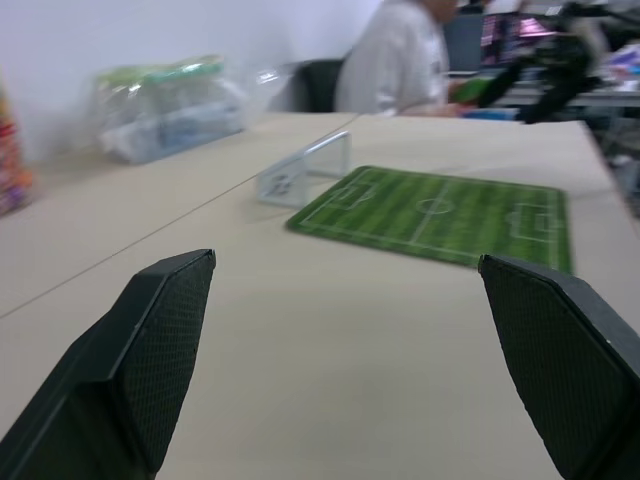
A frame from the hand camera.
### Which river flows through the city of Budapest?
The Danube flows through Budapest.

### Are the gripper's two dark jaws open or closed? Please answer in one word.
Open

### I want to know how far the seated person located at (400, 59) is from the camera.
112.5 cm

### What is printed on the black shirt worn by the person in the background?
The person in the background is wearing a white shirt rather than a black one.

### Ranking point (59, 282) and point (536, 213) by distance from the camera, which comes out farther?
Point (536, 213)

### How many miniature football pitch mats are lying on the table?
There is one miniature football pitch mat on the table.

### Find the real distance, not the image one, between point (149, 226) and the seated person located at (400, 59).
98.0 cm

